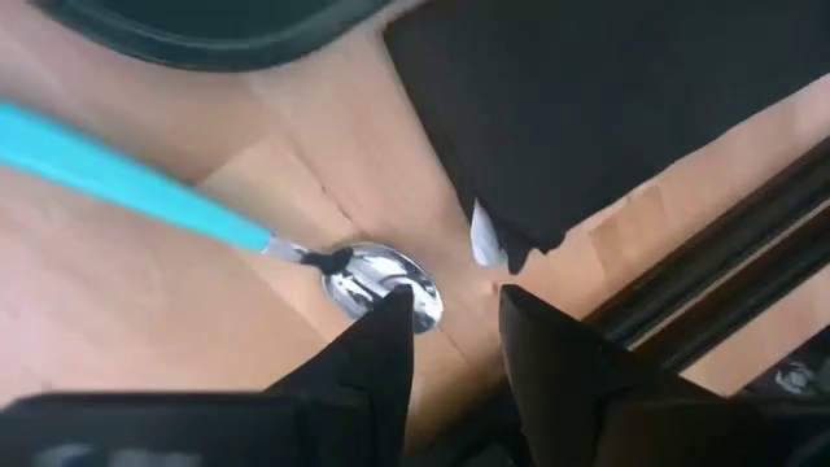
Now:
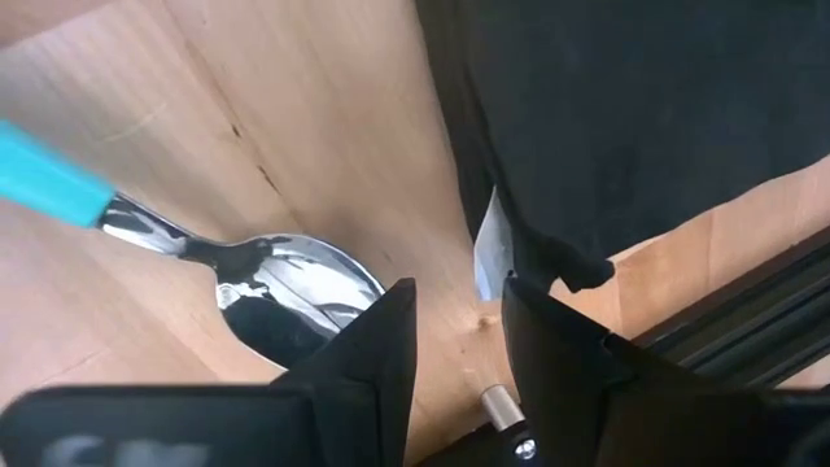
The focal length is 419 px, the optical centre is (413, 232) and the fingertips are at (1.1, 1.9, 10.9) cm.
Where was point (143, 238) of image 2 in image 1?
[281, 255]
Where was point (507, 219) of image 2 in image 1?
[489, 217]
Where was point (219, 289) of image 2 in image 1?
[324, 279]
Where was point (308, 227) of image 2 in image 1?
[371, 237]
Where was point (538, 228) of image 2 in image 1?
[512, 219]
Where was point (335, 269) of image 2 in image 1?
[390, 259]
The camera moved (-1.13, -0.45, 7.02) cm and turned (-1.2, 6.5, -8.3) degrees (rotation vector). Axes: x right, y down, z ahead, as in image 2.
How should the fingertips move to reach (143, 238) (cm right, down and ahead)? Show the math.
In image 1: (281, 255)
Lens distortion: small
Corrected for the turn = (281, 255) rotated by (1.2, -6.5, 8.3) degrees = (225, 223)
Disparity in x = 225 - 143 = 82 px
Pixels from centre = 225 - 413 = -188 px
Depth = (focal length * move right - pixels from centre * move ahead) / disparity = (419 * (-1.13) - (-188) * 7.02) / 82 = (-473.47 - (-1319.76)) / 82 = 846.29 / 82 = 10.3 cm
Right of the camera = (x - centre x) * depth / focal length = (143 - 413) * 10.3 / 419 = -6.6 cm
Down from the camera = (y - centre y) * depth / focal length = (238 - 232) * 10.3 / 419 = 0.1 cm
From the fingertips = (right, down, depth) - fingertips = (-6.6, 0.1, 10.3) - (1.1, 1.9, 10.9) = (-7.7, -1.8, -0.6) cm
Would the fingertips close on that exact spot? no
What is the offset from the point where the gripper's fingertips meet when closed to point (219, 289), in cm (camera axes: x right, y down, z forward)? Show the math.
In image 1: (324, 279)
Lens distortion: small
Corrected for the turn = (324, 279) rotated by (1.2, -6.5, 8.3) degrees = (268, 254)
Disparity in x = 268 - 219 = 49 px
Pixels from centre = 268 - 413 = -145 px
Depth = (focal length * move right - pixels from centre * move ahead) / disparity = (419 * (-1.13) - (-145) * 7.02) / 49 = (-473.47 - (-1017.9)) / 49 = 544.43 / 49 = 11.1 cm
Right of the camera = (x - centre x) * depth / focal length = (219 - 413) * 11.1 / 419 = -5.1 cm
Down from the camera = (y - centre y) * depth / focal length = (289 - 232) * 11.1 / 419 = 1.5 cm
From the fingertips = (right, down, depth) - fingertips = (-5.1, 1.5, 11.1) - (1.1, 1.9, 10.9) = (-6.2, -0.4, 0.2) cm
Would the fingertips close on that exact spot? no
